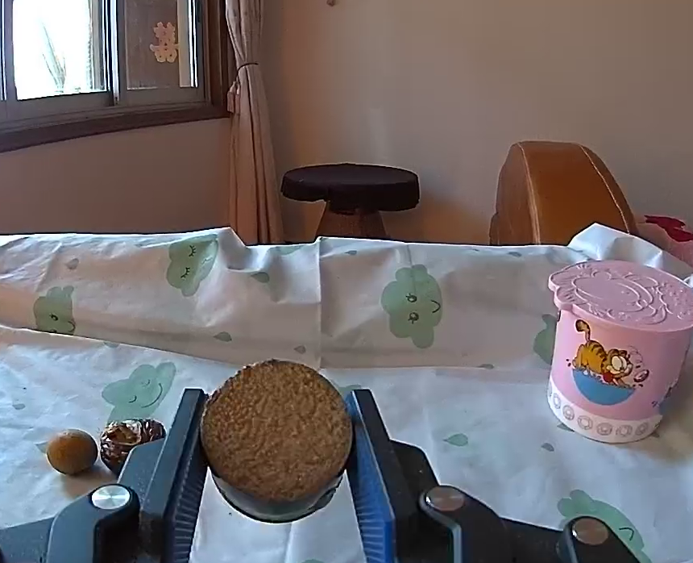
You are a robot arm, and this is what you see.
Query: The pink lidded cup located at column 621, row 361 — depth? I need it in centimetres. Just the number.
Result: 24
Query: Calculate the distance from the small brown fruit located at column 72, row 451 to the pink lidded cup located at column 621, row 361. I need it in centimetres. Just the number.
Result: 29
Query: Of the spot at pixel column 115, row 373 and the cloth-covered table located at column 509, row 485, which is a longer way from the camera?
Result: spot at pixel column 115, row 373
